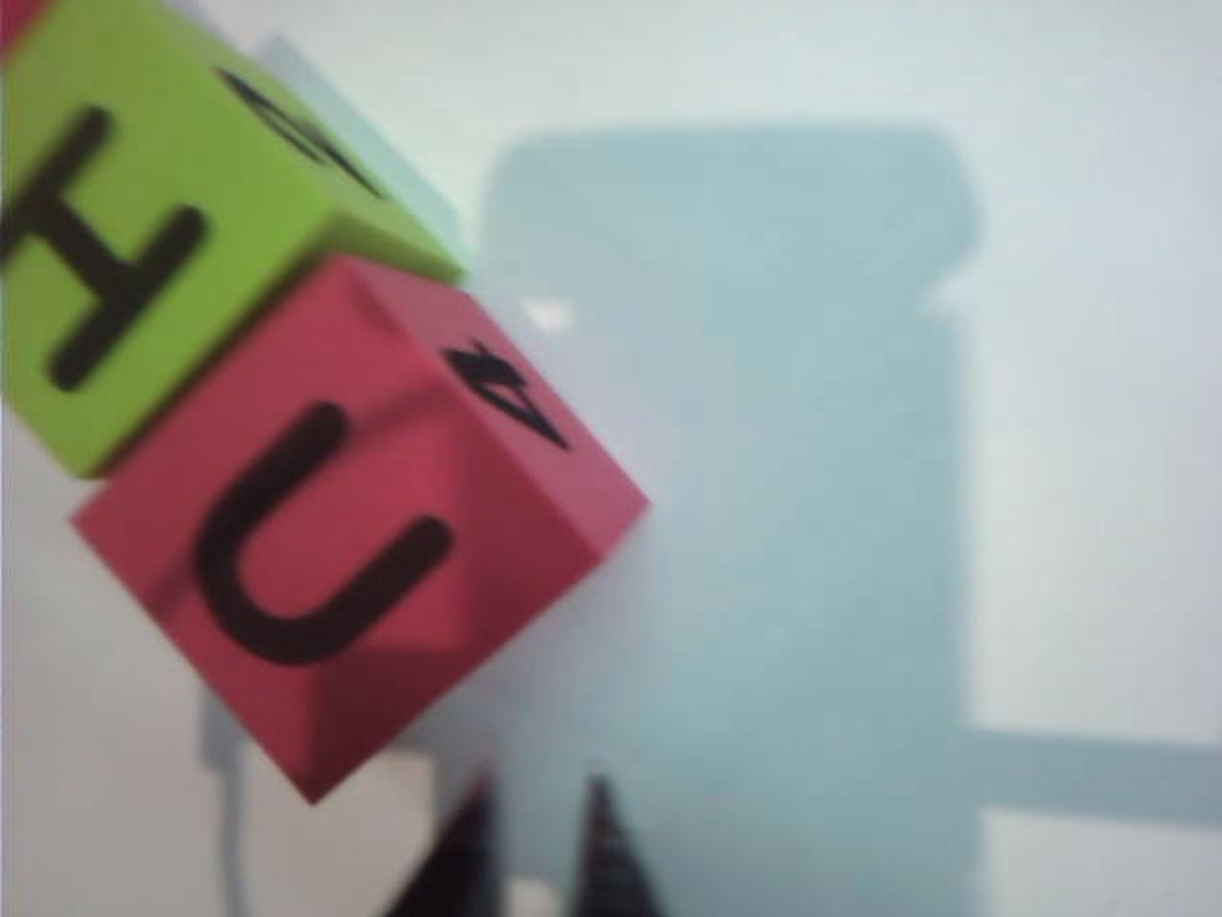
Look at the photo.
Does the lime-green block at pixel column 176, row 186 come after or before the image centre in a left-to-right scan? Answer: before
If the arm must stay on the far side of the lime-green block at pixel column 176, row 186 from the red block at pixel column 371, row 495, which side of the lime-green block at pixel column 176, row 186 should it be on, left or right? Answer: left
